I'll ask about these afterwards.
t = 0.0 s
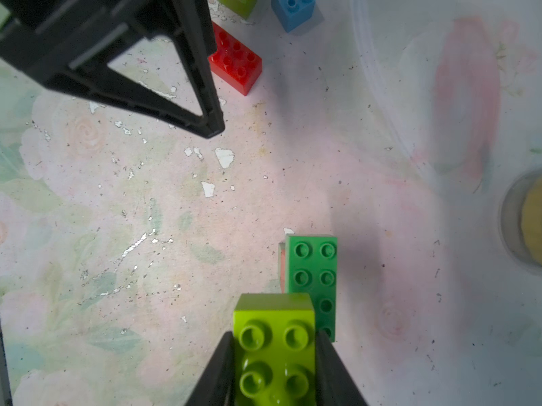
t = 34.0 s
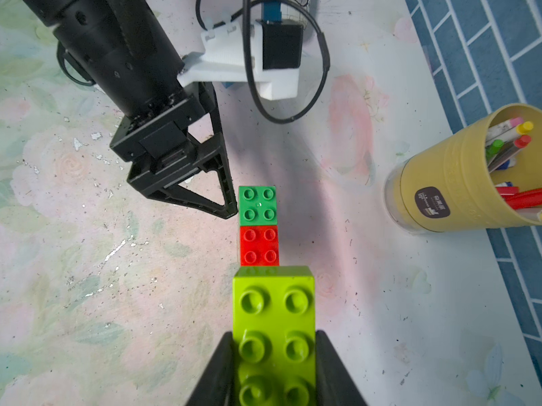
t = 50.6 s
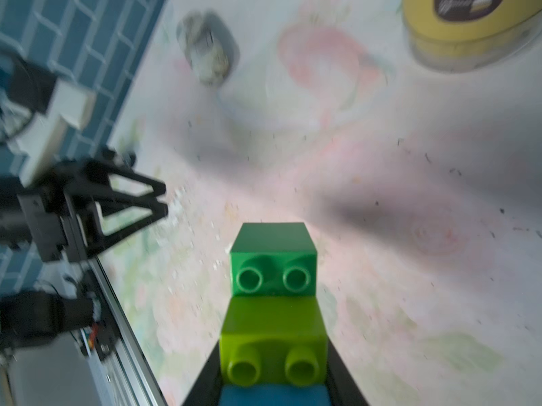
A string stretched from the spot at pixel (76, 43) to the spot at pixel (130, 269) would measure 48cm.
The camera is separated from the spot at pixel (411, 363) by 21cm.
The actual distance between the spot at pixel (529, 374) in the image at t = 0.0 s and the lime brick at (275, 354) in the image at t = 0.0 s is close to 36cm.
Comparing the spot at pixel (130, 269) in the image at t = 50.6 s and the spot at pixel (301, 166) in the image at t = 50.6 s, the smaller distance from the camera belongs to the spot at pixel (301, 166) in the image at t = 50.6 s.
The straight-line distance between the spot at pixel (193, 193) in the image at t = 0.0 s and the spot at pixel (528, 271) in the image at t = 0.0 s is 38cm.
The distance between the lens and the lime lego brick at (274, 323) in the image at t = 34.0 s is 8cm.
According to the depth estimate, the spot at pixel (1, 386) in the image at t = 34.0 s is 24cm from the camera.
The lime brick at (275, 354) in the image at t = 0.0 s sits 8cm from the camera.
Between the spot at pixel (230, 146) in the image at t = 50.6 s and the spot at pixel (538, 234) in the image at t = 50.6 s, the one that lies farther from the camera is the spot at pixel (230, 146) in the image at t = 50.6 s.
